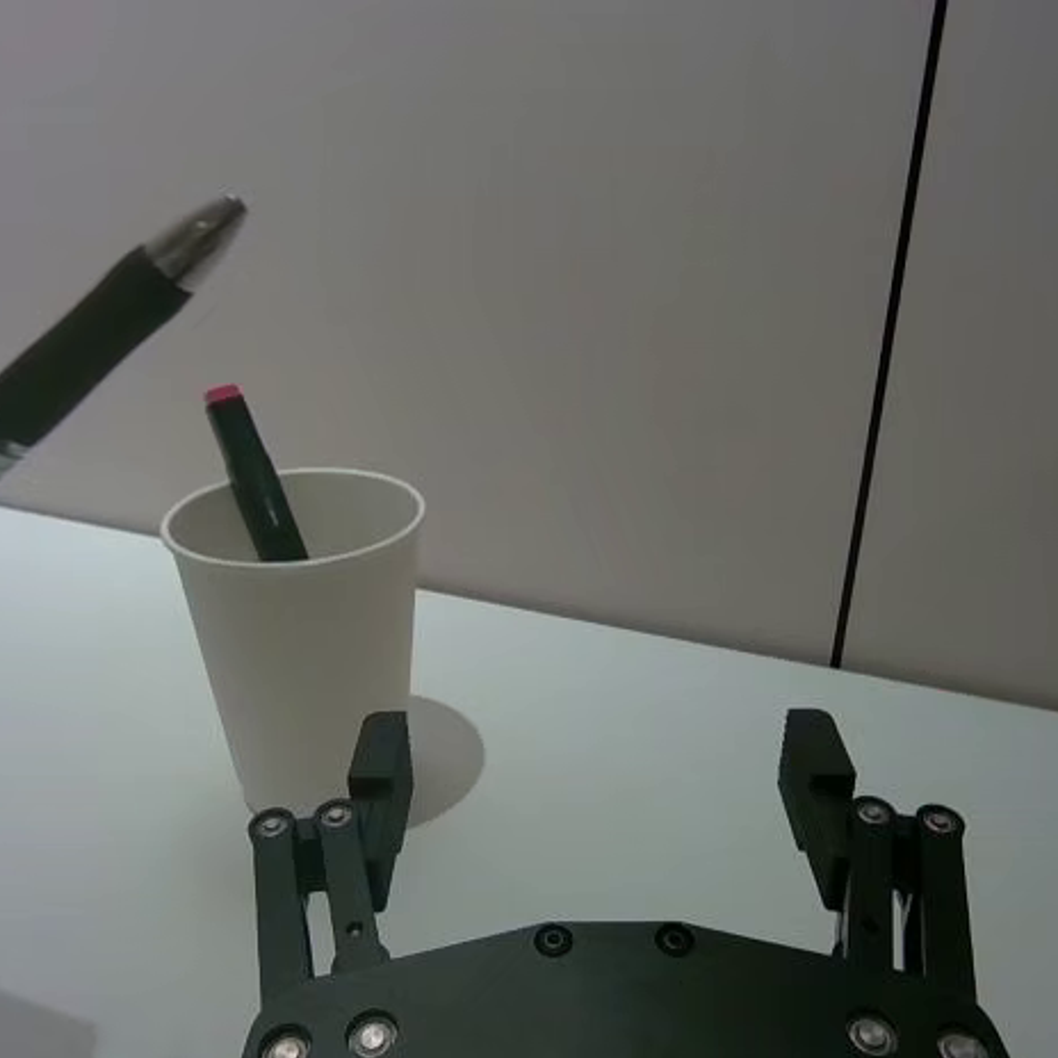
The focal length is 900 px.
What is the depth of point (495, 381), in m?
0.452
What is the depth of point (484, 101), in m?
0.399
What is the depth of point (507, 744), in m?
0.381
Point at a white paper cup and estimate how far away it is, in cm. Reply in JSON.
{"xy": [304, 639], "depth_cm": 28.4}
